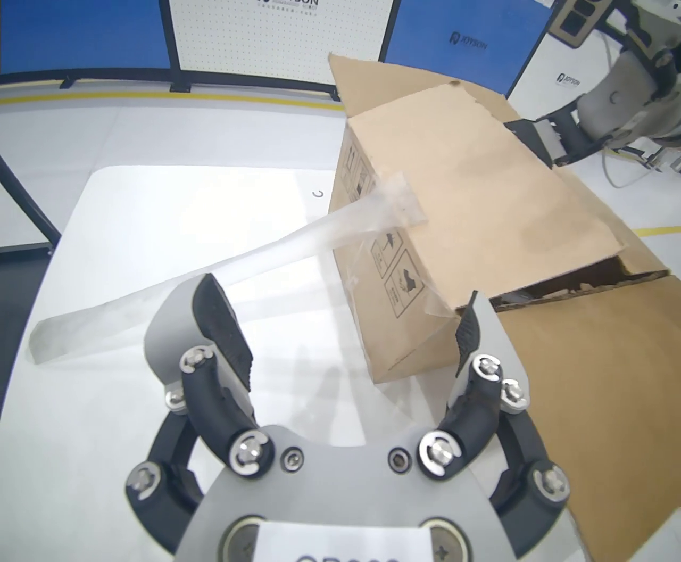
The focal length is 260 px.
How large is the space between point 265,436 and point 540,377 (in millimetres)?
137

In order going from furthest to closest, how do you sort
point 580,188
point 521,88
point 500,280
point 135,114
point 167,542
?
point 521,88 > point 135,114 > point 580,188 > point 500,280 > point 167,542

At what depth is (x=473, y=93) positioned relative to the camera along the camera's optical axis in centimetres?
35.4

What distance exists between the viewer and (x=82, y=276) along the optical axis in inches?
10.77

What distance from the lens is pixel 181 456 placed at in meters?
0.07

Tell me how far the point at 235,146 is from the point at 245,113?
17.99 inches

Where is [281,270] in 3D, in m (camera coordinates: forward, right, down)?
(0.334, -0.084, -0.015)

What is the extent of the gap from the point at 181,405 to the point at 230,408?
1.9 cm

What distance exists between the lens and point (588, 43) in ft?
7.12

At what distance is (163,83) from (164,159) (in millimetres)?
1009

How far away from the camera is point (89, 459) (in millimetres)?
190

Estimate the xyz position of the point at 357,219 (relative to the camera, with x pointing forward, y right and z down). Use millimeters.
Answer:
(199, 10, -49)

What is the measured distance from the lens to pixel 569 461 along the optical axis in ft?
0.34

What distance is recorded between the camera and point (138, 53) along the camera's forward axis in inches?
61.45

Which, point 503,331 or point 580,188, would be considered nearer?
point 503,331

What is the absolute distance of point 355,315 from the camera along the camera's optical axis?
307 mm

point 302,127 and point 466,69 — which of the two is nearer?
point 302,127

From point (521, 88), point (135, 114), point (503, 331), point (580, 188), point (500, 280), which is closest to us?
point (503, 331)

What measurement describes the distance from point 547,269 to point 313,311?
0.23 m

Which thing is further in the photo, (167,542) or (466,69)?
(466,69)

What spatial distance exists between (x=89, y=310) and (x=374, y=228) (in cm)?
30.9

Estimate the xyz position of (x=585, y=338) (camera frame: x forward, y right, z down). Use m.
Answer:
(0.148, 0.148, 0.035)

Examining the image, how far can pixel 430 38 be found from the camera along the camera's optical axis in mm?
1971
